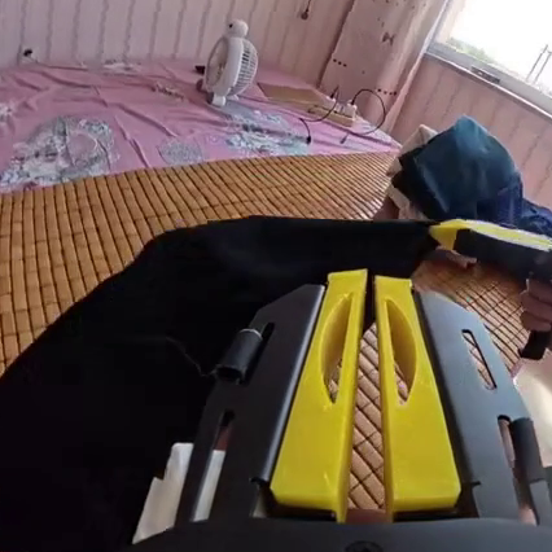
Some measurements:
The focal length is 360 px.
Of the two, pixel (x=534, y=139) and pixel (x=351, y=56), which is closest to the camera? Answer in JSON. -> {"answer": "pixel (x=534, y=139)"}
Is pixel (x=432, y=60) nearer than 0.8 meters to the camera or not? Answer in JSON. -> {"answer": false}
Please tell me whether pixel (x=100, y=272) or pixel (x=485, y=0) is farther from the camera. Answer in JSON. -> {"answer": "pixel (x=485, y=0)"}
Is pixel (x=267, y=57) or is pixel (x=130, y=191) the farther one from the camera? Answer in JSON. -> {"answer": "pixel (x=267, y=57)"}
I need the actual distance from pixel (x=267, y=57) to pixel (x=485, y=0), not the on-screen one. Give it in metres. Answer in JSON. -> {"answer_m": 1.24}
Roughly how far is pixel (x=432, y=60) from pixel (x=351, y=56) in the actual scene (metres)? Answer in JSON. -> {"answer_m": 0.47}
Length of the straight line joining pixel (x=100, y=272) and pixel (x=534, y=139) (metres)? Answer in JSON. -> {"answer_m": 1.63}
